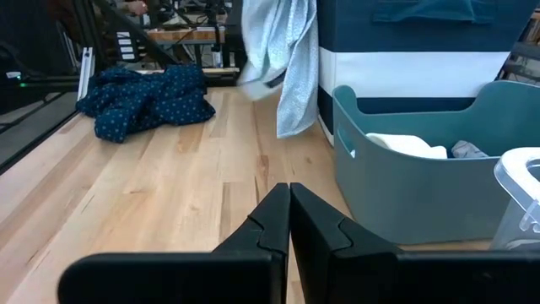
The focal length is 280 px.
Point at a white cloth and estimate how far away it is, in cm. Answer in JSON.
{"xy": [280, 30], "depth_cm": 39.5}
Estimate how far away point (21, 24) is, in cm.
66.0
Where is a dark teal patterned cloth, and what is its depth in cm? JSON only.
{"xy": [133, 101], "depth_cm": 47.3}
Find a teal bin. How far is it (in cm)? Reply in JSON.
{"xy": [420, 199], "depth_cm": 23.7}
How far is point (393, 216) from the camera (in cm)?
25.5
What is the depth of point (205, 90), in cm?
57.5
